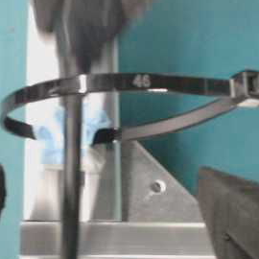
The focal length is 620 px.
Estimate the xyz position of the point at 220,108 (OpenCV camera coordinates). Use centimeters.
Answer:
(2.3, -0.5, 16.5)

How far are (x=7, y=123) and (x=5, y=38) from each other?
0.069 meters

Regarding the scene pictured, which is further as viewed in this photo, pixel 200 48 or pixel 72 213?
pixel 200 48

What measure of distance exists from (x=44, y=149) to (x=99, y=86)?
4.7 cm

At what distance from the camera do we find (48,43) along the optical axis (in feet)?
0.671

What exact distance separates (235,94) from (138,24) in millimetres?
102

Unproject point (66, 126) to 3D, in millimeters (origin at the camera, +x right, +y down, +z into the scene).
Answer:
(-18, -1, 173)

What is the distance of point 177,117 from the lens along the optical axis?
17.9 centimetres

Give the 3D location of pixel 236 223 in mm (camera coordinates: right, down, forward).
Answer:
(22, 20, 132)

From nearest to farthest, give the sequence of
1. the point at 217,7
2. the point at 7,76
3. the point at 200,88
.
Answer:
the point at 200,88 → the point at 7,76 → the point at 217,7

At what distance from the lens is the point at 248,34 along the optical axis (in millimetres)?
251

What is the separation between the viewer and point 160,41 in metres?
0.244

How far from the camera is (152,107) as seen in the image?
0.767ft

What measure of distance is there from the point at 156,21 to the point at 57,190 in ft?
0.297

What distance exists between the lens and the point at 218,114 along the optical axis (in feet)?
0.547

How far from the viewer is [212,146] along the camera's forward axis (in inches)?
9.12

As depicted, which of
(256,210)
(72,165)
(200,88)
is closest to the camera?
(256,210)

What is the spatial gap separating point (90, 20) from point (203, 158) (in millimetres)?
87

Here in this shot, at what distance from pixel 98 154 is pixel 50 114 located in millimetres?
19

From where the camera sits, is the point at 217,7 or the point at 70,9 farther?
the point at 217,7

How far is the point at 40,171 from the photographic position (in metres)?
0.189

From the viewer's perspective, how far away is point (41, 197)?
0.187m

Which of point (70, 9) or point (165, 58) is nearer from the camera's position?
point (70, 9)
